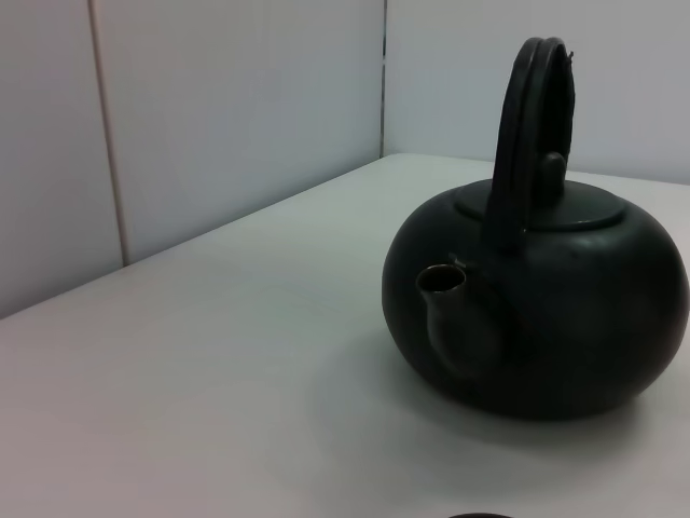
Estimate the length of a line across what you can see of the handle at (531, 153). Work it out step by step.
True size: about 8.7 cm
Edge pixels: (515, 248), (552, 38)
Size in pixels = sqrt((552 - 515)^2 + (248 - 38)^2) = 213 px
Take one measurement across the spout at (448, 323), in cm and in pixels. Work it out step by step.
True size: about 2.1 cm
Edge pixels: (428, 334), (481, 308)
Size in pixels = sqrt((481 - 428)^2 + (334 - 308)^2) = 59 px
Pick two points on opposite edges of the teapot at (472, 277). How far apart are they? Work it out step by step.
True size: about 11.5 cm
Edge pixels: (387, 324), (619, 197)
Size in pixels = sqrt((619 - 387)^2 + (324 - 197)^2) = 264 px
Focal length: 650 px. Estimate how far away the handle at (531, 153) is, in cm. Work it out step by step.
Distance = focal length * true size / size in pixels = 650 * 8.7 / 213 = 26.5 cm
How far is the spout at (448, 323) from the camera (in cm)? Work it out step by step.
Distance = focal length * true size / size in pixels = 650 * 2.1 / 59 = 23.1 cm
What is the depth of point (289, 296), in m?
0.412
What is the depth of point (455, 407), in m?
0.297
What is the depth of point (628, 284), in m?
0.255
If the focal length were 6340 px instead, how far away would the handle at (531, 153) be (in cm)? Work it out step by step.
Distance = focal length * true size / size in pixels = 6340 * 8.7 / 213 = 259.0 cm
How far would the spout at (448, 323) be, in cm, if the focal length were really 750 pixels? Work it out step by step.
Distance = focal length * true size / size in pixels = 750 * 2.1 / 59 = 26.7 cm
